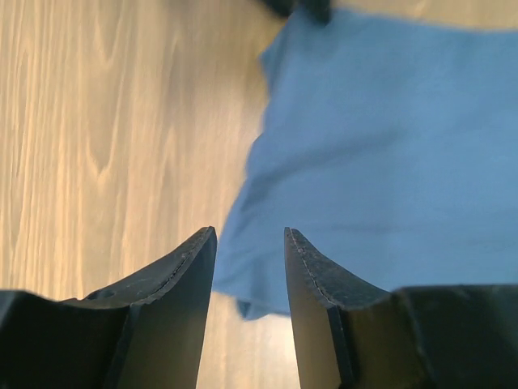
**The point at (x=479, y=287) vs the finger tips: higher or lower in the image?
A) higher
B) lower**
B)

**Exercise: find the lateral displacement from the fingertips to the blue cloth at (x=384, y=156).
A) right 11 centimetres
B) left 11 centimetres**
A)

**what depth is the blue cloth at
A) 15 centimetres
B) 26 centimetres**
B)

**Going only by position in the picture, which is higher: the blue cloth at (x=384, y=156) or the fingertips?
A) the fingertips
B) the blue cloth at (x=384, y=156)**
B)

